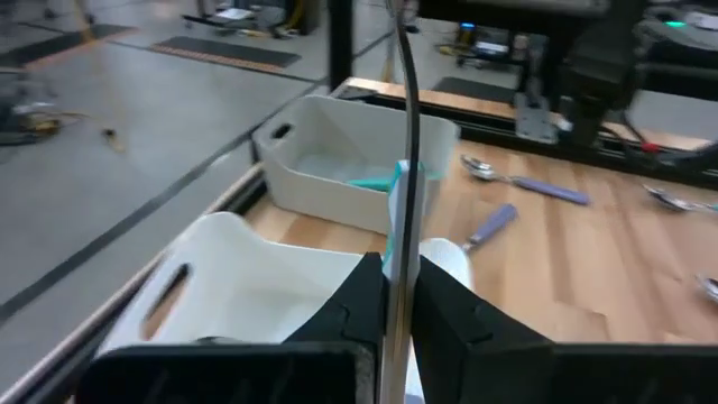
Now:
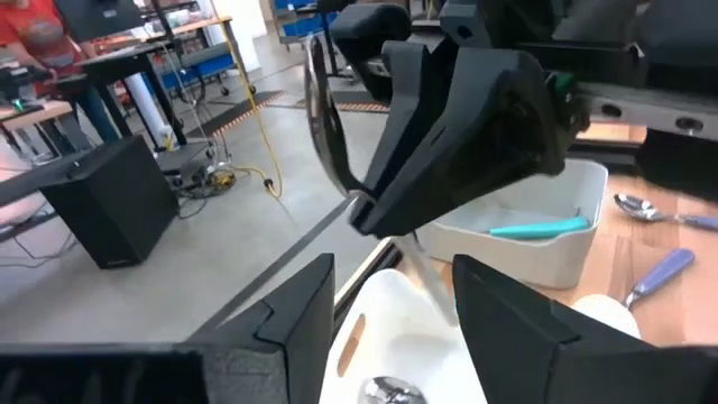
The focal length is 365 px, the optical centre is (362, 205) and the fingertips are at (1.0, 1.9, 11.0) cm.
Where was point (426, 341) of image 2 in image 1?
[271, 295]
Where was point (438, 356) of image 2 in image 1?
[281, 310]
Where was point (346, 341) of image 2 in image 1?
[157, 295]
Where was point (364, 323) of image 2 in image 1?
[187, 274]
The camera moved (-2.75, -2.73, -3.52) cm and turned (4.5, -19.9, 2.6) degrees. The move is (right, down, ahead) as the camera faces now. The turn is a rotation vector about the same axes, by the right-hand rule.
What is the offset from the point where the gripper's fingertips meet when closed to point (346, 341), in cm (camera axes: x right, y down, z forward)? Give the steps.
Match in image 1: (157, 295)
Lens distortion: small
Without the rotation = (157, 295) rotated by (-4.5, 19.9, -2.6) degrees = (303, 320)
Disparity in x = 303 - 346 = -43 px
Pixels from centre = 303 - 362 = -59 px
Depth = (focal length × move right - pixels from centre × move ahead) / disparity = (365 × (-2.75) - (-59) × (-3.52)) / (-43) = (-1003.75 - 207.68) / (-43) = -1211.43 / (-43) = 28.2 cm
Right of the camera = (x - centre x) × depth / focal length = (346 - 362) × 28.2 / 365 = -1.2 cm
Down from the camera = (y - centre y) × depth / focal length = (341 - 205) × 28.2 / 365 = 10.5 cm
From the fingertips = (right, down, depth) - fingertips = (-1.2, 10.5, 28.2) - (1.0, 1.9, 11.0) = (-2.2, 8.6, 17.2) cm
Between the fingers? no
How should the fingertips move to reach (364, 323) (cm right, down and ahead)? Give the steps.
Match in image 1: (187, 274)
Lens distortion: small
Without the rotation = (187, 274) rotated by (-4.5, 19.9, -2.6) degrees = (327, 301)
Disparity in x = 327 - 364 = -37 px
Pixels from centre = 327 - 362 = -35 px
Depth = (focal length × move right - pixels from centre × move ahead) / disparity = (365 × (-2.75) - (-35) × (-3.52)) / (-37) = (-1003.75 - 123.2) / (-37) = -1126.95 / (-37) = 30.5 cm
Right of the camera = (x - centre x) × depth / focal length = (364 - 362) × 30.5 / 365 = 0.2 cm
Down from the camera = (y - centre y) × depth / focal length = (323 - 205) × 30.5 / 365 = 9.9 cm
From the fingertips = (right, down, depth) - fingertips = (0.2, 9.9, 30.5) - (1.0, 1.9, 11.0) = (-0.8, 8.0, 19.5) cm
Between the fingers? no
